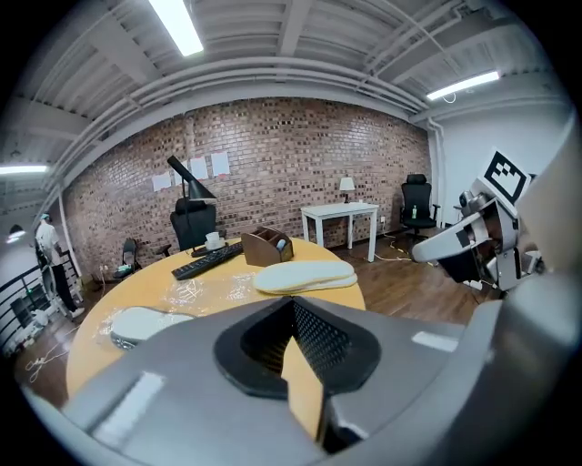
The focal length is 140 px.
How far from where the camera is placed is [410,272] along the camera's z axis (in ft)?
4.246

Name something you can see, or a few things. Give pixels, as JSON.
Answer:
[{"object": "bagged slipper", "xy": [136, 323]}]

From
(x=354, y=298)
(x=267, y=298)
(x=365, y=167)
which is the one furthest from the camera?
(x=365, y=167)

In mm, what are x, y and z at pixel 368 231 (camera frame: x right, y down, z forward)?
(1400, 21, 2252)

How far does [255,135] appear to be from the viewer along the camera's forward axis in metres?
1.560

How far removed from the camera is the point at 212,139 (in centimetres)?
145.6

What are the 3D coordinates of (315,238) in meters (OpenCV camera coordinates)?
(0.375, 0.126, 2.031)

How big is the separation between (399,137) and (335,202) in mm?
2047

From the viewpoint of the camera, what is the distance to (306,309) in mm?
84

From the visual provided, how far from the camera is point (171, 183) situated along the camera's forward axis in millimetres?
1462

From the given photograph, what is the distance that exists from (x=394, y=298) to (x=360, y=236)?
4.397ft

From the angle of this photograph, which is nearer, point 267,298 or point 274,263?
point 267,298

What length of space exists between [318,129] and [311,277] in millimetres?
2101

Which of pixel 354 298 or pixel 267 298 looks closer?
pixel 354 298

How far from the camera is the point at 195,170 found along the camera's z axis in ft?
4.943

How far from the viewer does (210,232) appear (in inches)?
55.07

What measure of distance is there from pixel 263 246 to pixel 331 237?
1.815 m

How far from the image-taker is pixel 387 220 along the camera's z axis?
7.575 feet
